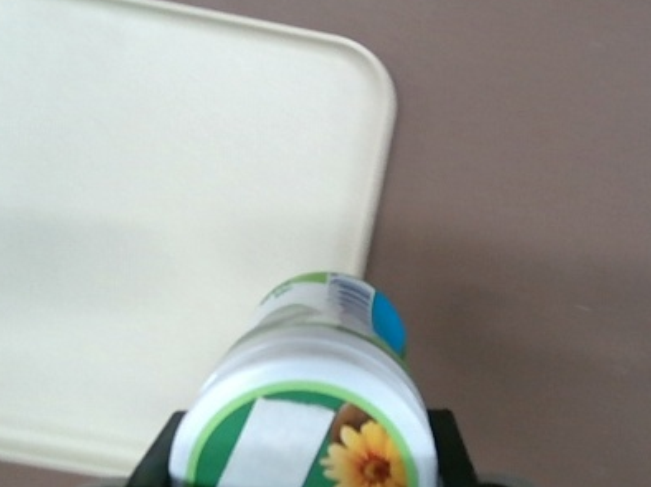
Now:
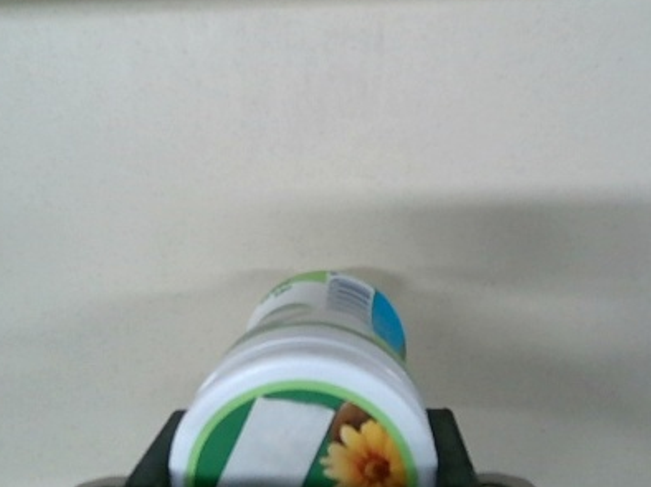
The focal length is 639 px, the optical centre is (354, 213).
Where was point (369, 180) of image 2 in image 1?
[96, 123]
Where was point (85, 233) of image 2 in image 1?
out of view
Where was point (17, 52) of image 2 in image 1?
out of view
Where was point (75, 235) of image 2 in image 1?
out of view
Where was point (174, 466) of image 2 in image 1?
on the gripper
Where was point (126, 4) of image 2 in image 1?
out of view
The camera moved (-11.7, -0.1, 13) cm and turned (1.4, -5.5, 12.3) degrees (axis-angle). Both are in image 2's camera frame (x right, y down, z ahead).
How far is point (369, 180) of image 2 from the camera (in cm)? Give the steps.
In image 1: (96, 123)
Lens distortion: small
Without the rotation = (96, 123) rotated by (-1.4, 5.5, -12.3) degrees = (154, 190)
Parallax in x = 154 − 369 = -215 px
Pixels from centre = 154 − 354 = -200 px
Depth = (focal length × move right − pixels from centre × move ahead) / parallax = (639 × (-11.7) − (-200) × 13) / (-215) = (-7476.3 − (-2600)) / (-215) = -4876.3 / (-215) = 22.7 cm
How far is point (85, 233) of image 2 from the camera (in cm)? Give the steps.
In image 1: out of view, so can't triangulate
Depth ≈ 23.1 cm
